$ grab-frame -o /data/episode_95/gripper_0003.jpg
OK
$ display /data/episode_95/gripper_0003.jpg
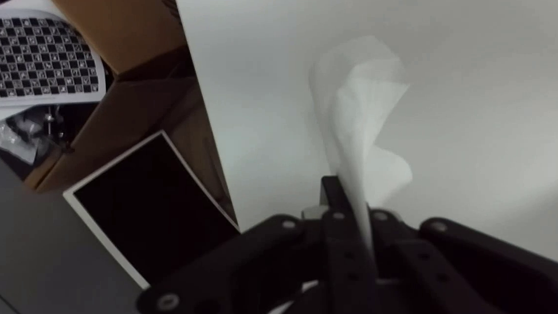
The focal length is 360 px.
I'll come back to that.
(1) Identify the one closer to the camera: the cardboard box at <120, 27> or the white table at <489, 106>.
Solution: the white table
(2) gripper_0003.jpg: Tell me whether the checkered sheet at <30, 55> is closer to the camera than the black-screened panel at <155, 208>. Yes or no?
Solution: yes
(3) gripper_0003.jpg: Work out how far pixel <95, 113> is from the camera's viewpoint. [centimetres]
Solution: 81.5 cm
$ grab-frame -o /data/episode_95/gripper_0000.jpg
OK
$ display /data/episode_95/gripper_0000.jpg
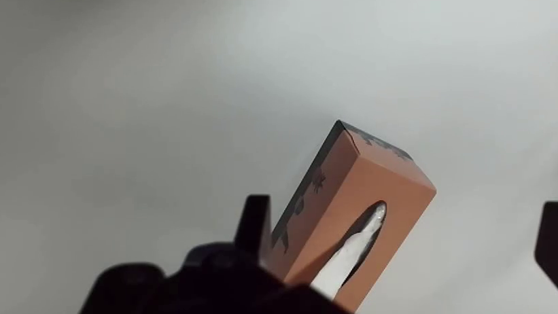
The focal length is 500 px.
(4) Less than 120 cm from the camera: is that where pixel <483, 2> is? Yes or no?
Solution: yes
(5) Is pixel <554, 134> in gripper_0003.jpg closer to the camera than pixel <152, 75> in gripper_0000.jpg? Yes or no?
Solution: yes
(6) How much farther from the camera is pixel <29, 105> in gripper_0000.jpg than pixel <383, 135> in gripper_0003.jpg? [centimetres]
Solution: 25.2 cm
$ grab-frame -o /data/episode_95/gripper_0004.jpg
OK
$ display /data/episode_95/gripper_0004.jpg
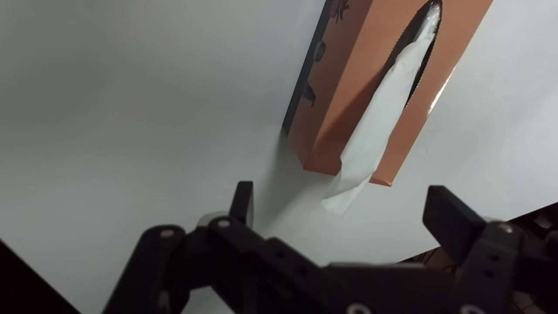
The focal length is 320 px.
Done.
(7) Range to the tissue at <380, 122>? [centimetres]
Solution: 26.8 cm
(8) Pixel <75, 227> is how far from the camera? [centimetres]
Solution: 46.5 cm
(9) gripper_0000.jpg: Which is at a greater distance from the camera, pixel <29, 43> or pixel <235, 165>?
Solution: pixel <235, 165>
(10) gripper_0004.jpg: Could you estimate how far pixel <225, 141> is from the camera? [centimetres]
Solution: 44.4 cm
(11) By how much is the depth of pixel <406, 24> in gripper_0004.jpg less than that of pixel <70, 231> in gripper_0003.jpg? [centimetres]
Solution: 100.0 cm
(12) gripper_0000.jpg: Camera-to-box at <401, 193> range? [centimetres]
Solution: 59.1 cm
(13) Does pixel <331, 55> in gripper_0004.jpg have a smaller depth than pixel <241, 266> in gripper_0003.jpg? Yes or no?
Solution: no
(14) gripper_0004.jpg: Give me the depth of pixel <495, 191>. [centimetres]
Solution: 60.4 cm
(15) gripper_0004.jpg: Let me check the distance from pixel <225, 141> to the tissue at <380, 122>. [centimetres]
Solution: 23.8 cm
